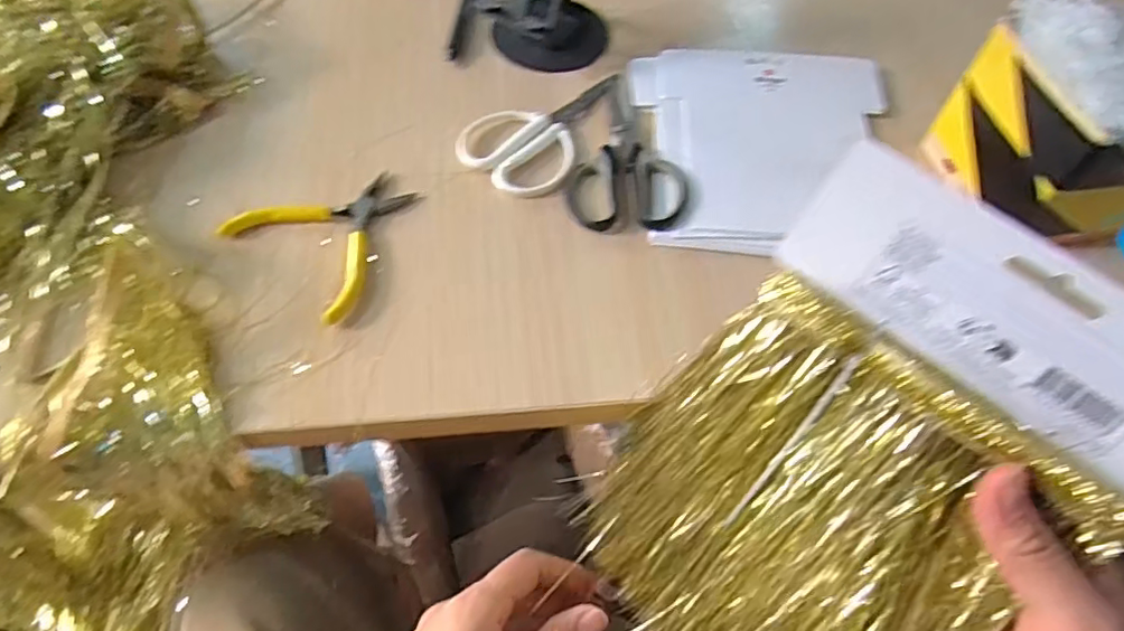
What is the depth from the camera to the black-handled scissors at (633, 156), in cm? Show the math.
Edges: (616, 74), (615, 229)
Real span across the line of sight ≈ 10.7 cm
Apparent span = √((616 - 615)² + (229 - 74)²) = 155 px
Focal length ≈ 650 px
Depth = focal length · real span / apparent span = 650 · 10.7 / 155 = 44.9 cm
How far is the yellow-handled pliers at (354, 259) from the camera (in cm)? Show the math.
Edges: (420, 197), (321, 316)
Real span across the line of sight ≈ 9.8 cm
Apparent span = √((420 - 321)² + (316 - 197)²) = 155 px
Depth = focal length · real span / apparent span = 650 · 9.8 / 155 = 41.1 cm
